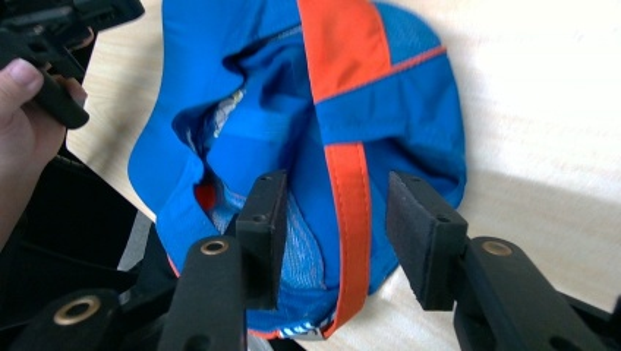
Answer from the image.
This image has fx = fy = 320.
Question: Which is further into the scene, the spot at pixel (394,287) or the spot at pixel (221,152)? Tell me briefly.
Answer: The spot at pixel (221,152) is further away.

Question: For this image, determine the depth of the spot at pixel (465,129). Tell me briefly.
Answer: I'd estimate 0.131 meters.

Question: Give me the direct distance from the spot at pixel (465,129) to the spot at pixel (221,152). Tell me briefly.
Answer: About 0.114 meters, straight-line.

